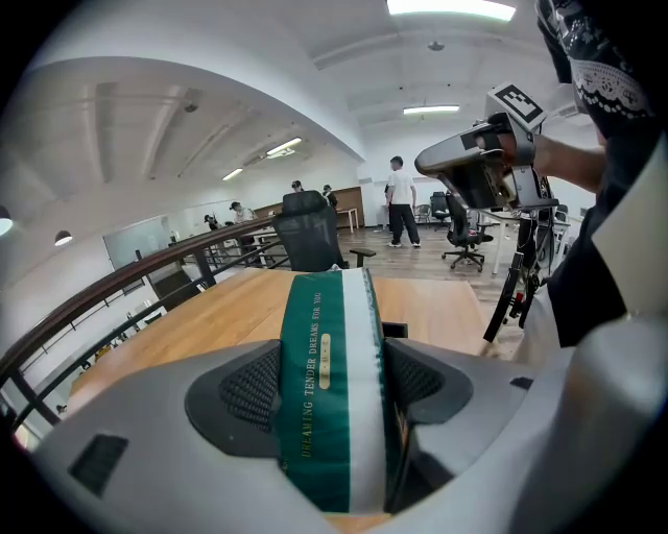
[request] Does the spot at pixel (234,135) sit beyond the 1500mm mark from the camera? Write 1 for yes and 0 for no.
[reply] 1
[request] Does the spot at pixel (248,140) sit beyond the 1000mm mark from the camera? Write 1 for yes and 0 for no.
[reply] 1
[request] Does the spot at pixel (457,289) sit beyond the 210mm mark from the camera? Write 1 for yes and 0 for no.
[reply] 1
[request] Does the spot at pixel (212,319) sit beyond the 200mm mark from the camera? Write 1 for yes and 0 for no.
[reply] 1
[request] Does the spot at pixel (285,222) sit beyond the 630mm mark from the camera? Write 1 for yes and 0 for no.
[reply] 1
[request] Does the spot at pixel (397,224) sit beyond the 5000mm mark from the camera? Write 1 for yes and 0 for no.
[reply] 0
